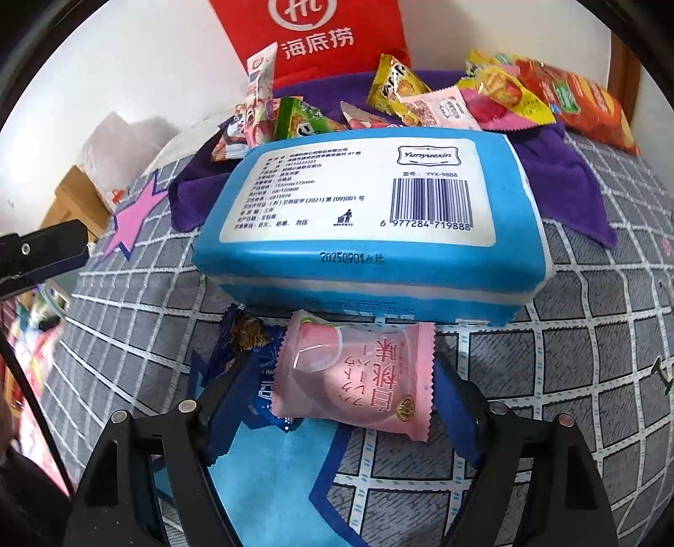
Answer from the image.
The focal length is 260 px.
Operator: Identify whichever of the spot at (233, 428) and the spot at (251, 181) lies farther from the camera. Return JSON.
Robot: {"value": "spot at (251, 181)"}
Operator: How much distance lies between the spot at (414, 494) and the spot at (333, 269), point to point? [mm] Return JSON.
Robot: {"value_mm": 105}
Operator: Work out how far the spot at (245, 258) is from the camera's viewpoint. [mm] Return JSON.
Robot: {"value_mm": 103}
